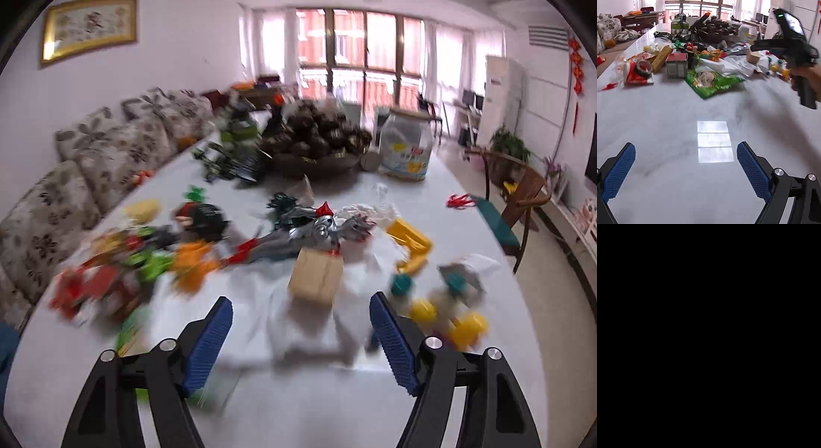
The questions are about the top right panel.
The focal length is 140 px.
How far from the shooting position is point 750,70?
1.248 feet

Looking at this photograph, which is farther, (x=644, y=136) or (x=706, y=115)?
(x=706, y=115)

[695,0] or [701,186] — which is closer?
[701,186]

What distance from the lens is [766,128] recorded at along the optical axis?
253 millimetres

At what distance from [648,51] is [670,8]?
452.0 centimetres

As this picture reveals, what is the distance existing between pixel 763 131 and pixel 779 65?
0.32 meters

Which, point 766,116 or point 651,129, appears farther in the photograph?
point 766,116

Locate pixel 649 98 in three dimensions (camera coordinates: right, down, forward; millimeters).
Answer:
(-123, -28, 262)

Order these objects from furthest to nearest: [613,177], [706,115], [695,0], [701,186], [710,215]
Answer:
[695,0] → [706,115] → [701,186] → [710,215] → [613,177]

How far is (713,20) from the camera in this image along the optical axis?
562 mm

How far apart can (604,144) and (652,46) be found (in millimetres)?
346

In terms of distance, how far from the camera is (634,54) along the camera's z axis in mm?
431

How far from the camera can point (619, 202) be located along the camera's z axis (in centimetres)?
11.4

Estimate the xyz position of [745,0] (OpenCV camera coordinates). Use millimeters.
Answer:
(1471, -3791, 3388)

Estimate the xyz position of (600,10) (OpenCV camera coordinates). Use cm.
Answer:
(-169.3, -169.5, 118.2)

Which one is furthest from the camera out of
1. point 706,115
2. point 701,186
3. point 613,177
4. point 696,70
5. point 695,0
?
point 695,0

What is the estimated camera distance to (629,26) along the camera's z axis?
6.683ft

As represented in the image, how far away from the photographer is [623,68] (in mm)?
268

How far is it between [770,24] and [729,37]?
345.6 cm

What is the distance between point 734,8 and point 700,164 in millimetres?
5059

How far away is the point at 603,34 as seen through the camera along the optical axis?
1252 mm

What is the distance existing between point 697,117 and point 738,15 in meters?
4.96

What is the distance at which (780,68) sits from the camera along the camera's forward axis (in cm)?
43.8
